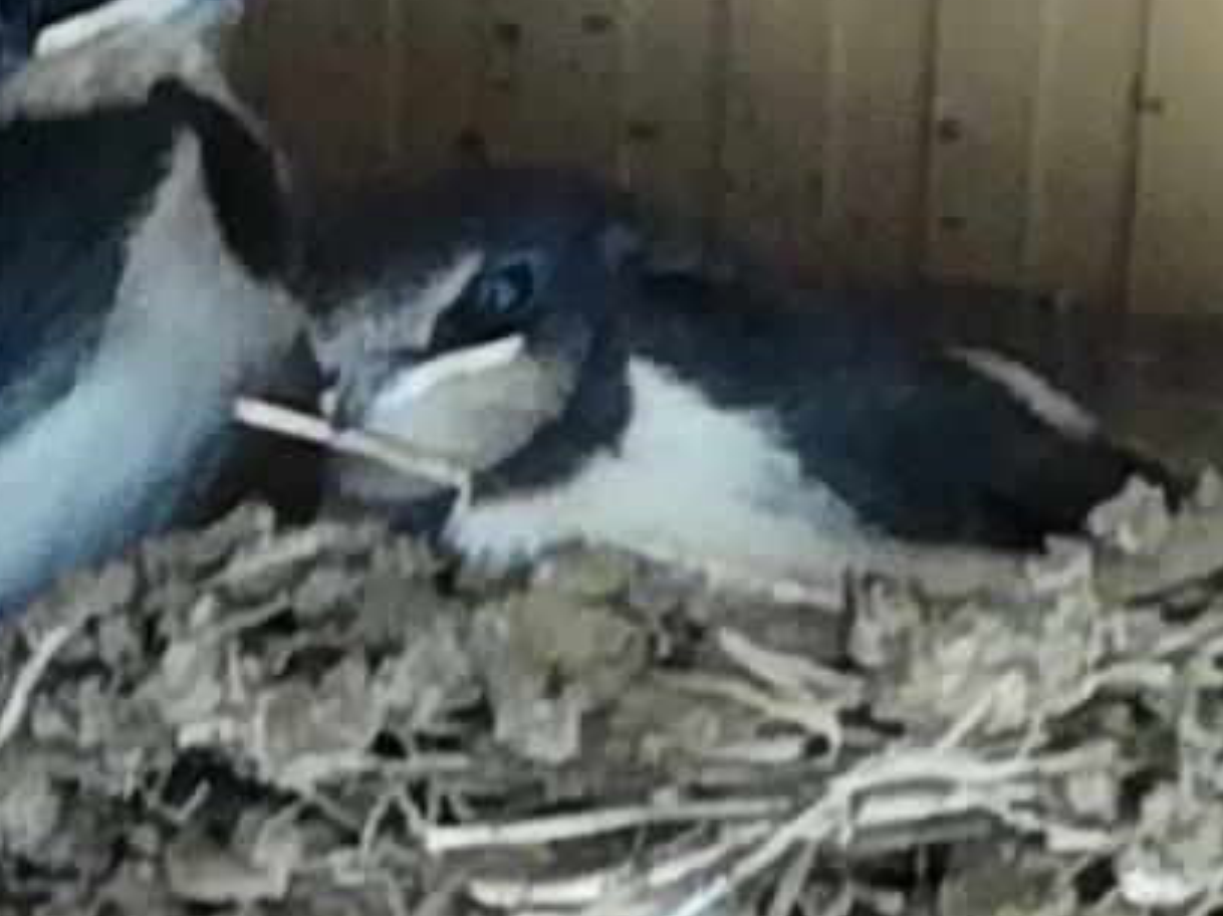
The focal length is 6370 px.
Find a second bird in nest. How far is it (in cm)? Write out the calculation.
Location: (667, 396)
Opposite edges: (317, 308), (1155, 474)
Size in the image = √((1155 - 317)² + (474 - 308)²) = 854 px
True size ≈ 7.2 cm
Distance from the camera = focal length × true size / size in the image = 6370 × 7.2 / 854 = 53.7 cm
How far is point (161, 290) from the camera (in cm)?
53.7
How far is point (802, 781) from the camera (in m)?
0.487
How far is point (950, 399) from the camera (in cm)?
52.9
